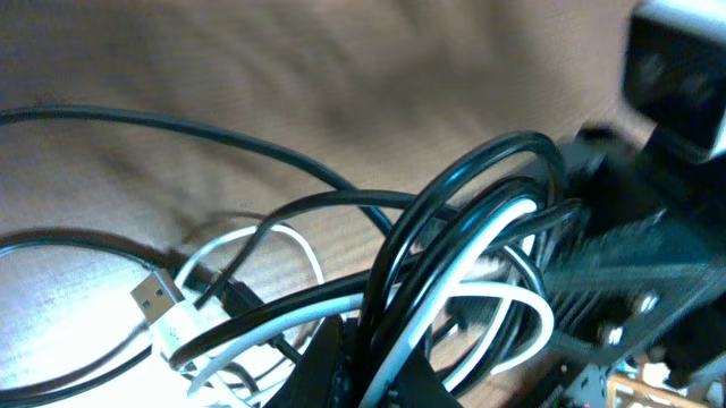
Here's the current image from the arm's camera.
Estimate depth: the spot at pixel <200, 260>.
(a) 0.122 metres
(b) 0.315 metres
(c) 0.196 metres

(c) 0.196 metres

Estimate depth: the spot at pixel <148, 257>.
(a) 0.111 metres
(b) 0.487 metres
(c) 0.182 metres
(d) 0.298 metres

(c) 0.182 metres

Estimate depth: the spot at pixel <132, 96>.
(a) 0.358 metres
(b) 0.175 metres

(b) 0.175 metres

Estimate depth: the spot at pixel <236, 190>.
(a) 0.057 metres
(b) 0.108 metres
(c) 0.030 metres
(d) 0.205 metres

(d) 0.205 metres

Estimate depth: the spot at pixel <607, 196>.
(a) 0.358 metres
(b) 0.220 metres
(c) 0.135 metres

(c) 0.135 metres

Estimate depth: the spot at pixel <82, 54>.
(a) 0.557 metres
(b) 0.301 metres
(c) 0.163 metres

(c) 0.163 metres

